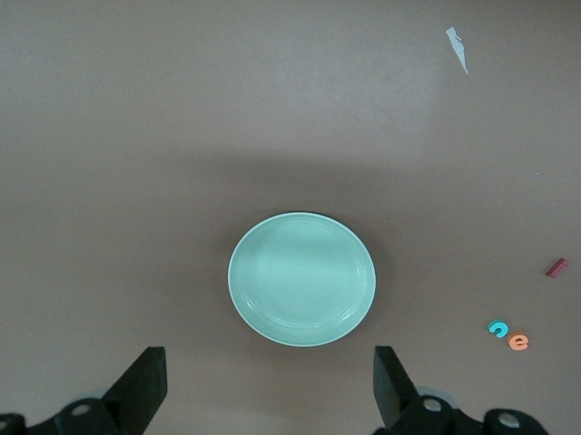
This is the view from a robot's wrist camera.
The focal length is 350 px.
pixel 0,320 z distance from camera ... 549 millimetres
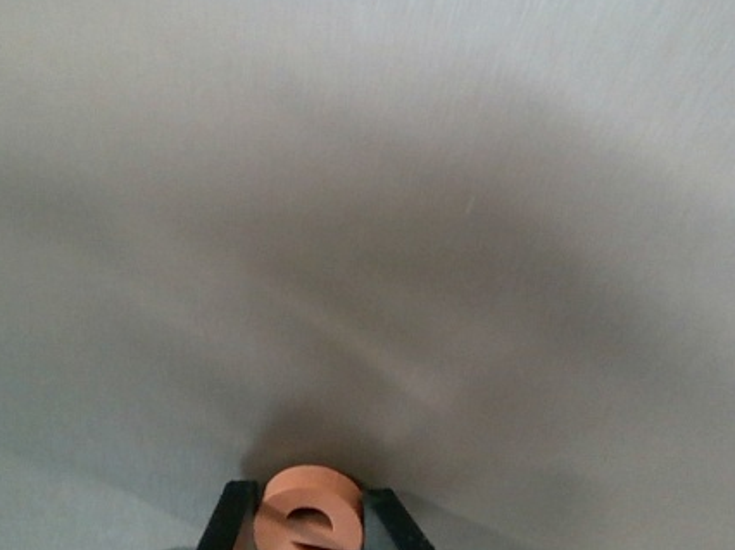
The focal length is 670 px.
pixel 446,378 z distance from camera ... 145 millimetres
